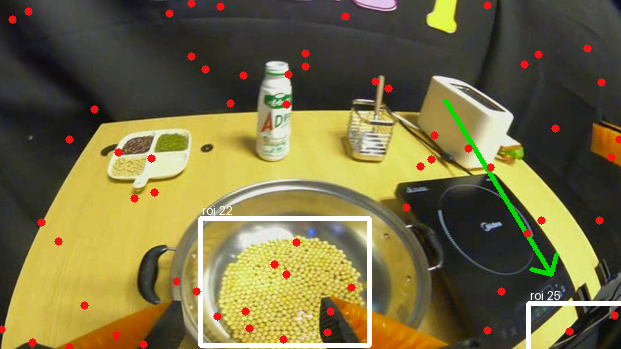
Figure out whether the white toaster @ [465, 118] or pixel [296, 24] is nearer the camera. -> The white toaster @ [465, 118]
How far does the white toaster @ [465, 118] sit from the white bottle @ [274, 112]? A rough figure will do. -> 43 cm
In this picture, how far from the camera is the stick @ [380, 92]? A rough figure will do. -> 58 cm
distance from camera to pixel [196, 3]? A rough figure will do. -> 51 cm
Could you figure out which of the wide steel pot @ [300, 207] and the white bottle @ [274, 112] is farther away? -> The white bottle
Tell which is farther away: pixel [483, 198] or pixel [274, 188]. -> Pixel [483, 198]
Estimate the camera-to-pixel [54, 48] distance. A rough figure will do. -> 40 cm
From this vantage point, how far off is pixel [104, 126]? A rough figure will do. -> 58 cm
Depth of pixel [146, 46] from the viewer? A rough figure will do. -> 53 cm
